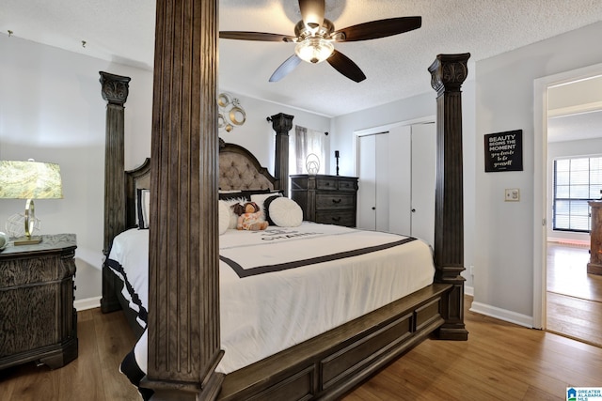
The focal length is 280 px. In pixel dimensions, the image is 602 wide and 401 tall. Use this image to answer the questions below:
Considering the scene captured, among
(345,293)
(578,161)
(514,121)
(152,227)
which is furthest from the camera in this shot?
(578,161)

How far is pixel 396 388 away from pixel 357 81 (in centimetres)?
230

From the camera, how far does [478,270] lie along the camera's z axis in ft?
9.32

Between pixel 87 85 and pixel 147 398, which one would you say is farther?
pixel 87 85

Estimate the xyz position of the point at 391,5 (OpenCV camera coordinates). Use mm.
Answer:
(635, -1369, 1992)

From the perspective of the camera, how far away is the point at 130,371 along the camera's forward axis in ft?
3.37

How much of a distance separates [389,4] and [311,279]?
6.35ft

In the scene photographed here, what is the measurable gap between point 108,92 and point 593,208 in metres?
6.32

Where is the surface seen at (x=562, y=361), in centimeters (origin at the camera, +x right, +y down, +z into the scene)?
(178, 109, 193)

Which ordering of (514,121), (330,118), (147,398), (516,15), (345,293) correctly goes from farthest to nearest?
(330,118) > (514,121) > (516,15) > (345,293) > (147,398)

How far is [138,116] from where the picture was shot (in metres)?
3.00

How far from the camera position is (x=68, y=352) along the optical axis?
186 centimetres

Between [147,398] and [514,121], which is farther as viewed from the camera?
[514,121]

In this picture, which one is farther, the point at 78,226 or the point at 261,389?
the point at 78,226

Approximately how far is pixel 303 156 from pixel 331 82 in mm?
1367

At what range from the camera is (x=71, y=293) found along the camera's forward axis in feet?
6.29

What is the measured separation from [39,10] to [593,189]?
32.0 ft

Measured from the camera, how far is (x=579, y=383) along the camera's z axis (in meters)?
1.69

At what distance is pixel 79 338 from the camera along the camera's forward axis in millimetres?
2170

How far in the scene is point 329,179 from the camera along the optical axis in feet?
13.1

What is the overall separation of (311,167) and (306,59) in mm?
2652

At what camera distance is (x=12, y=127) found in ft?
7.75

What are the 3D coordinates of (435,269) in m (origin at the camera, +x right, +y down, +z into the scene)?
(1.09, 0.56, 2.30)
